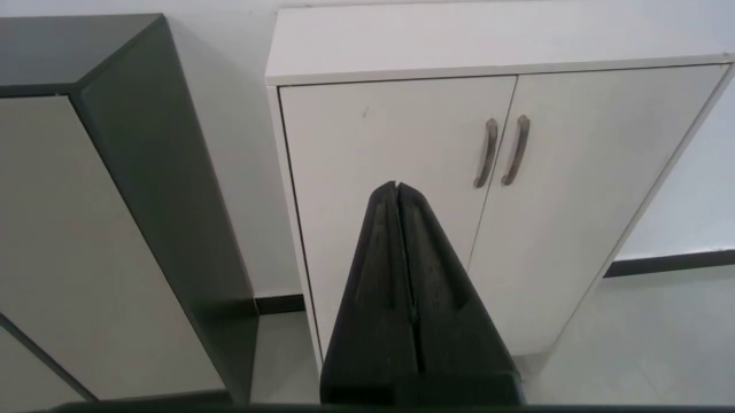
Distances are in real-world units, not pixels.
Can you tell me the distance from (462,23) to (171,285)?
49.2 centimetres

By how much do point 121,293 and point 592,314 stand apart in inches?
40.27

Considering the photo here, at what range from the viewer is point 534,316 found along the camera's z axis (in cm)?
66.4

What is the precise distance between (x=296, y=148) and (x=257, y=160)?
0.34 meters

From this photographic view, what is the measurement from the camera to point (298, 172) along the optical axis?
39.0 cm

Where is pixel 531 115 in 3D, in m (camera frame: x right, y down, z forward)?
(0.170, -0.101, 0.386)

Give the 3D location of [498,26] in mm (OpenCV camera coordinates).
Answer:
(161, -224, 452)

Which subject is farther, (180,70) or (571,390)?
(571,390)

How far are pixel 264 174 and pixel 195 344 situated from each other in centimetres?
31.1

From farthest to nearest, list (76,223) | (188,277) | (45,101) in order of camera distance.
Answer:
(188,277) → (76,223) → (45,101)

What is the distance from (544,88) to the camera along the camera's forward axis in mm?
368

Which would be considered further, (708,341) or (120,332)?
(708,341)

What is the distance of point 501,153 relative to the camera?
413mm

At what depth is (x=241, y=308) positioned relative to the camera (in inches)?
32.21

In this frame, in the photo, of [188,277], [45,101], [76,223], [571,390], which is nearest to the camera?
[45,101]

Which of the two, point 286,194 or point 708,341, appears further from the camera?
point 708,341

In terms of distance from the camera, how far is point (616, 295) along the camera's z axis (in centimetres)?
100.3

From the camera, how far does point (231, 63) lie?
571 millimetres

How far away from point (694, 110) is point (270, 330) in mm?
896

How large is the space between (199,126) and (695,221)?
4.029 ft

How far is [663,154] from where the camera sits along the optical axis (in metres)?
0.44

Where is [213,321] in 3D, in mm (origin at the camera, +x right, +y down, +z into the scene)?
(-248, 177, 625)

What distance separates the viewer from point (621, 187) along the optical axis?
1.551 feet
